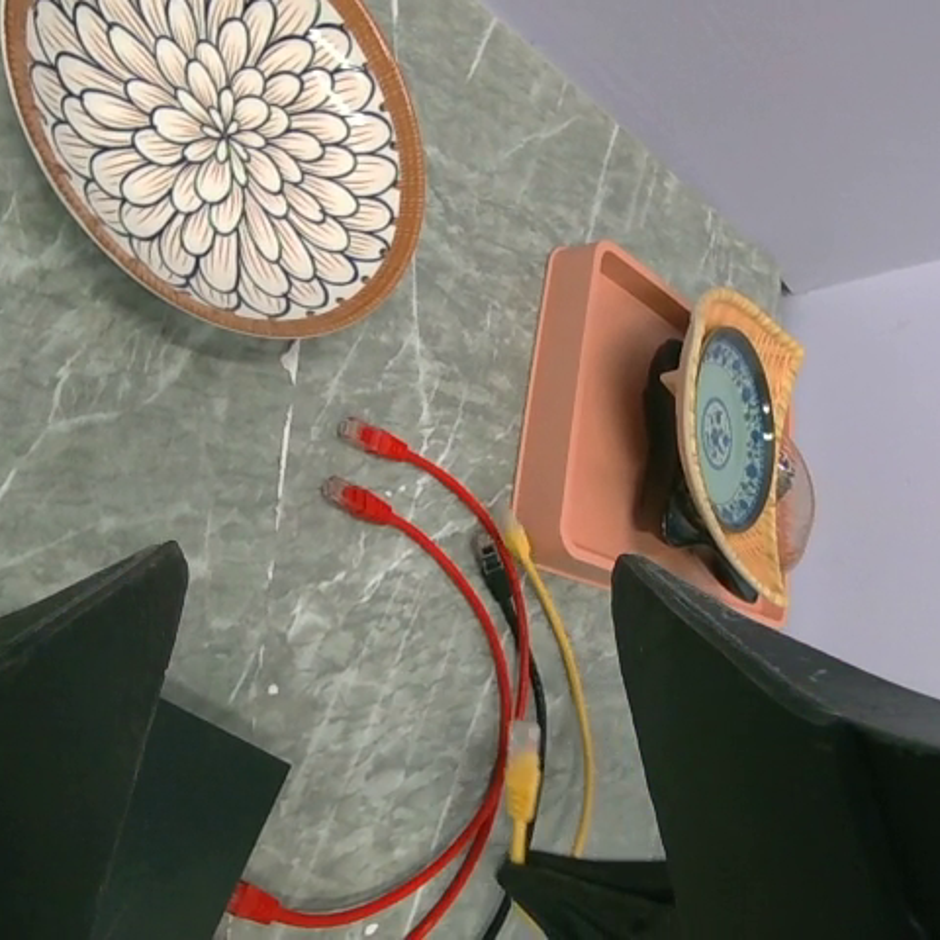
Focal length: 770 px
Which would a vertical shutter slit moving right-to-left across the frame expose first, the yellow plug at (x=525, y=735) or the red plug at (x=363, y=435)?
the yellow plug
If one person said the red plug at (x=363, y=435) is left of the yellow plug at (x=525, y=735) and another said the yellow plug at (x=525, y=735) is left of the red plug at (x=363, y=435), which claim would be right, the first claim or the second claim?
the first claim
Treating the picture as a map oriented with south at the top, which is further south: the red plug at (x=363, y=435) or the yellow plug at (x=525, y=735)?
the red plug
